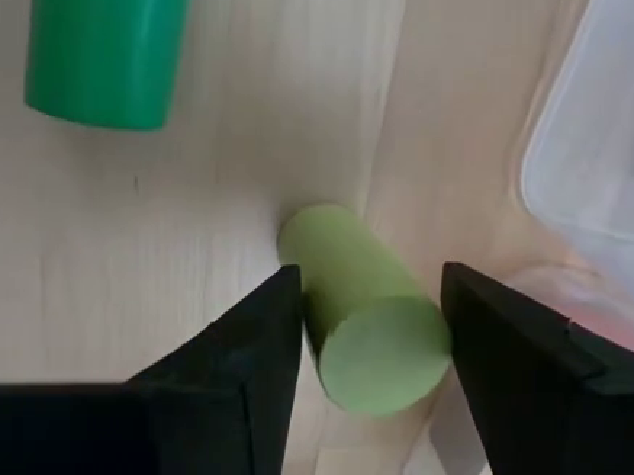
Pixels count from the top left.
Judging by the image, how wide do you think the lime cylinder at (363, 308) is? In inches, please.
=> 0.9 in
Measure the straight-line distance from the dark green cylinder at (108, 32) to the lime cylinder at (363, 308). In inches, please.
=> 2.9 in
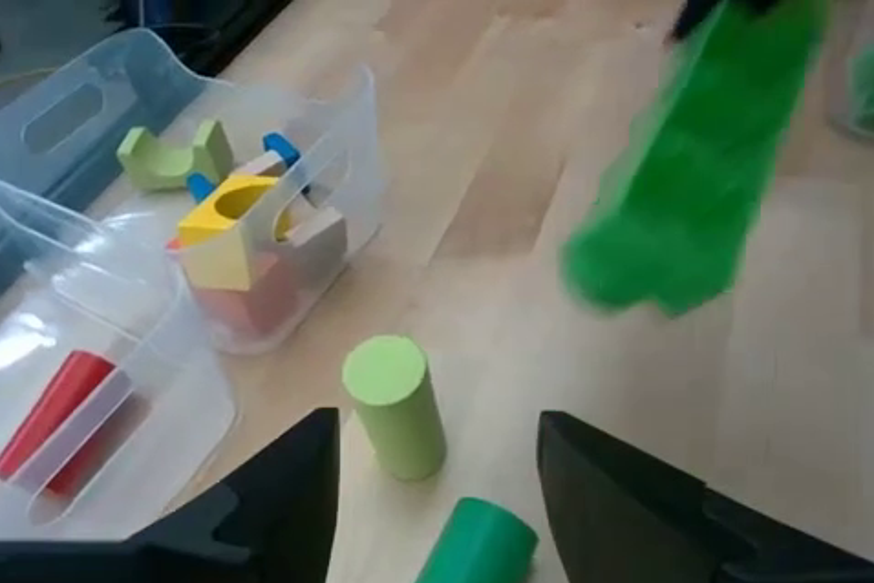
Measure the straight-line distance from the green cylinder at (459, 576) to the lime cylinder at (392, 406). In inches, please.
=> 2.3 in
